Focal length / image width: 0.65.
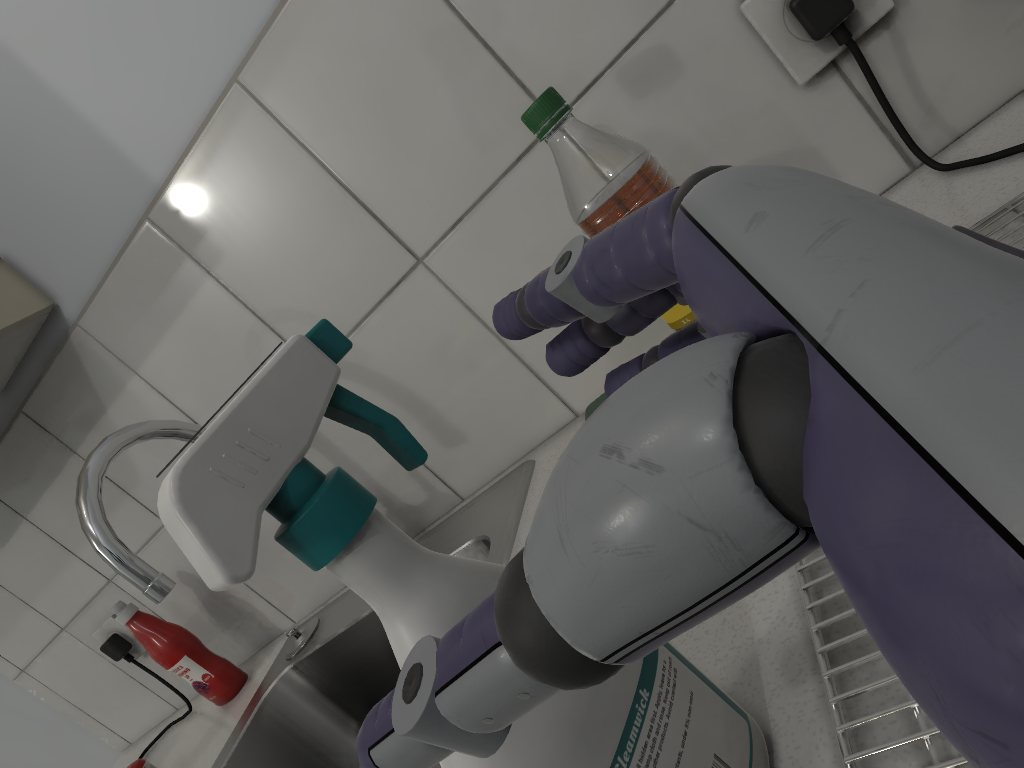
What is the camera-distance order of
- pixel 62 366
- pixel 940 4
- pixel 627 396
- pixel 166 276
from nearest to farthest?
pixel 627 396 < pixel 940 4 < pixel 166 276 < pixel 62 366

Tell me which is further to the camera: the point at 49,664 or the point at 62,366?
the point at 49,664

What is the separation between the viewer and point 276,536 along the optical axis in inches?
9.06

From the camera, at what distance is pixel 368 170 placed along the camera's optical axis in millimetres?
688

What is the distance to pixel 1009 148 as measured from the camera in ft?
1.626

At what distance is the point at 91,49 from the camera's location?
68.8 centimetres

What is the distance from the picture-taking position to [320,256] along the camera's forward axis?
745mm

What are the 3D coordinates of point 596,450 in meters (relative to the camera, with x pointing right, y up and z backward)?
(0.011, -0.009, -0.091)

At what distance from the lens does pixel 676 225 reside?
0.121 m

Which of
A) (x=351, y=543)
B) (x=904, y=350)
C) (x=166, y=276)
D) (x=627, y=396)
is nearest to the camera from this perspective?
(x=904, y=350)

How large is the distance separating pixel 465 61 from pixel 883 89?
0.365 m

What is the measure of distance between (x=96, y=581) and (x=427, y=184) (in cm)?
90.4

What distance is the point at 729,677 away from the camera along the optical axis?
13.53 inches

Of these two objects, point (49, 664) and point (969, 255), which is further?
point (49, 664)

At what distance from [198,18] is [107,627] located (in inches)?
38.53

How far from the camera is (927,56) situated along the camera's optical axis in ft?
1.816

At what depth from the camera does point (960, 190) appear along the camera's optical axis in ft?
1.694

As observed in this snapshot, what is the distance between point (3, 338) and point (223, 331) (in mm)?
258

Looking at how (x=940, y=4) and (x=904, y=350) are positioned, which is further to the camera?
(x=940, y=4)

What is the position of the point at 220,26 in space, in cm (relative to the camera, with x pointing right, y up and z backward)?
(-28.3, 34.7, -65.3)

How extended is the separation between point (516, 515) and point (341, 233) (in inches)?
14.00

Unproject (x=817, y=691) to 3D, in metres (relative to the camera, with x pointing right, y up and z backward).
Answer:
(0.137, -0.138, -0.301)

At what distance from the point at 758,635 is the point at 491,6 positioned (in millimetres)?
546
